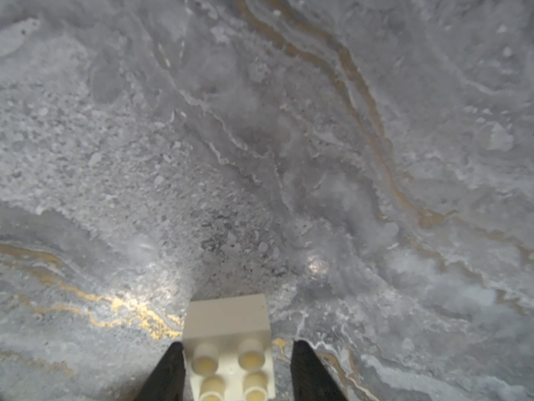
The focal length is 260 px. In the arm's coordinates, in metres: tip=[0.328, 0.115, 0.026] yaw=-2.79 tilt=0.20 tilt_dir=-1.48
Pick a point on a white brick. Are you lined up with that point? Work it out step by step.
White brick: pixel (228, 355)
Spot straight below the gripper: (243, 357)
Gap right in the image ≈ -0.005 m
Gap up in the image ≈ 0.003 m
Image right, in the arm's axes = (cos(yaw), sin(yaw)) = (cos(-2.79), sin(-2.79)) = (-0.939, -0.344)
Image up, in the arm's axes = (-sin(yaw), cos(yaw)) = (0.344, -0.939)
Move = gap right × image right + gap up × image up = -0.005 × (-0.939, -0.344) + 0.003 × (0.344, -0.939) = (0.006, -0.001) m
New position = tip + move = (0.328, 0.115) + (0.006, -0.001) = (0.334, 0.114) m
Distance to move = √(0.006² + (-0.001)²) = 0.006 m
Lined up (within 0.02 m)? 0.006 < 0.02, so yes
